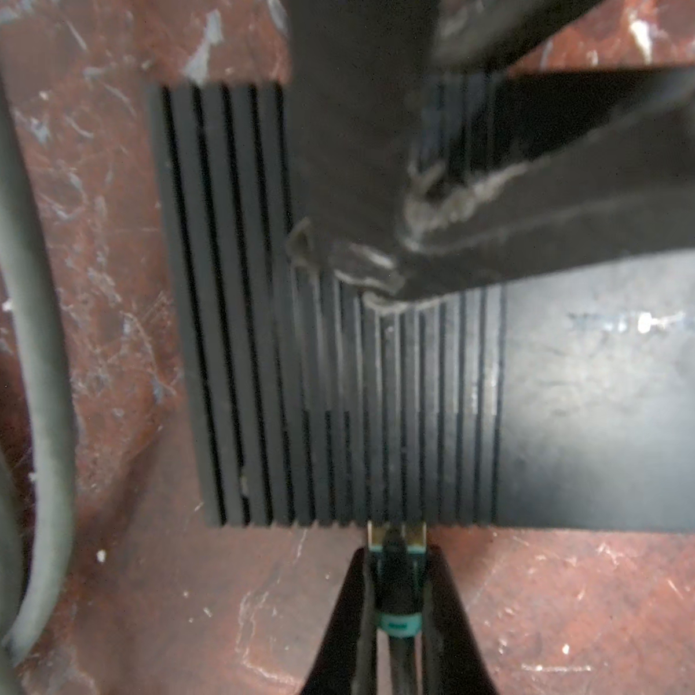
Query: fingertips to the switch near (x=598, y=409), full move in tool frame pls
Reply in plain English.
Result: Go 3.1 centimetres right, 5.3 centimetres up and 1.2 centimetres back.
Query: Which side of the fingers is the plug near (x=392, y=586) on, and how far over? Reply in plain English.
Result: Roughly 0.1 centimetres left.
